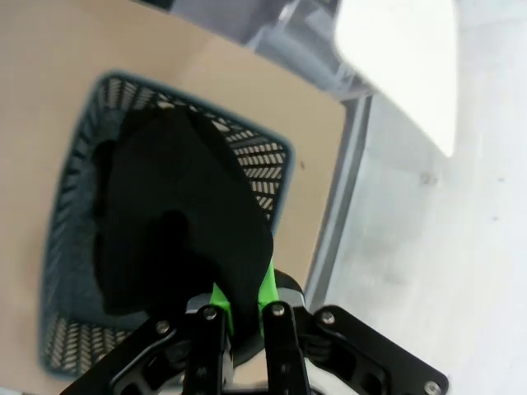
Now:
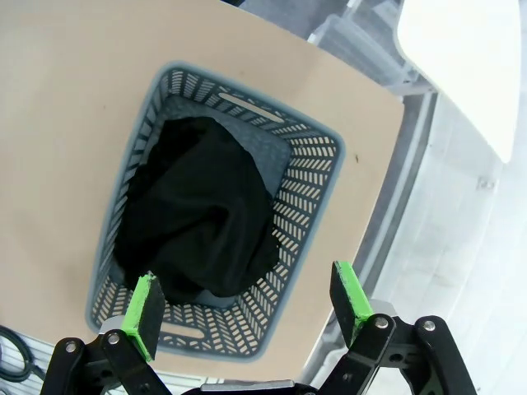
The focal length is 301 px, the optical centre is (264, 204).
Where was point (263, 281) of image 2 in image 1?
hidden
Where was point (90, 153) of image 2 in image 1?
[26, 177]
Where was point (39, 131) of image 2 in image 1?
out of view
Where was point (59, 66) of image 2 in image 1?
out of view
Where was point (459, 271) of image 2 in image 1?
[411, 268]
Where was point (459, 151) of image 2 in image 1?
[397, 151]
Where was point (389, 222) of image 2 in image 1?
[333, 228]
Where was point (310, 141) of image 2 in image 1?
[256, 149]
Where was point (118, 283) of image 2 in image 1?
[68, 318]
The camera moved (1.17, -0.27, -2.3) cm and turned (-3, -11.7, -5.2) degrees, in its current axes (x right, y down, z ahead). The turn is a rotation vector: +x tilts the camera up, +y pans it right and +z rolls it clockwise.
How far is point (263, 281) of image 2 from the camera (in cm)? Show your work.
In image 1: hidden, so can't triangulate
Depth by eye: about 40.0 cm
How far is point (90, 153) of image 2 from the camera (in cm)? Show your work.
In image 1: (26, 177)
Lens distortion: too large to triangulate
Depth by eye: about 35.3 cm
